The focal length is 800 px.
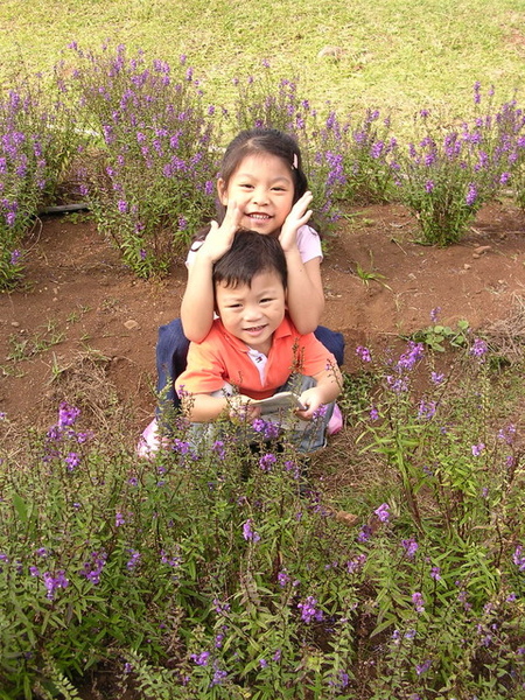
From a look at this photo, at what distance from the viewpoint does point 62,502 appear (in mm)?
2191

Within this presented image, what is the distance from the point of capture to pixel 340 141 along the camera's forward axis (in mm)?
5441

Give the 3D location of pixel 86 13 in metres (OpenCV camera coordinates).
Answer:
(-2.21, -4.24, 10.06)

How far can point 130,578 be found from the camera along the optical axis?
2.22 meters

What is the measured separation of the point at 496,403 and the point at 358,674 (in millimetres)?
1008

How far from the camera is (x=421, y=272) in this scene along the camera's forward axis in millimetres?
4848

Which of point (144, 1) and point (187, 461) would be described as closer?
point (187, 461)

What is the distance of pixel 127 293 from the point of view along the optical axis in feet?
14.9

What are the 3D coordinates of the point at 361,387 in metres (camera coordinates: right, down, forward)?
(0.49, 0.19, 3.97)

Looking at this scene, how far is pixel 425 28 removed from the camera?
945 centimetres

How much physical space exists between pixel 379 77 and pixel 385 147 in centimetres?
304

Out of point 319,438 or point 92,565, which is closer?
point 92,565

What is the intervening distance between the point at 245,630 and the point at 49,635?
524 millimetres

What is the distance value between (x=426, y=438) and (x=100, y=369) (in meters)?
2.09

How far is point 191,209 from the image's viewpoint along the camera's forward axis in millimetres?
4492

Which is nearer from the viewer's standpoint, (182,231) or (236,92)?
(182,231)

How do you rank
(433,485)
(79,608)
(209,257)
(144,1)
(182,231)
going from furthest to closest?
(144,1), (182,231), (209,257), (433,485), (79,608)

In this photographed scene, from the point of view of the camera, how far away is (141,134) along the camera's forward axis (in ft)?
15.6

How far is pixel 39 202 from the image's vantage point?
4918 mm

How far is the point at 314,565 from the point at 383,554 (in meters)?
0.24

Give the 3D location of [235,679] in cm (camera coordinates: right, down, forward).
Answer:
(-8, 93, 225)

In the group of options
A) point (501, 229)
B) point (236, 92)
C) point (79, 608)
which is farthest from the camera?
point (236, 92)

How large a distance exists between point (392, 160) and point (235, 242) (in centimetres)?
299
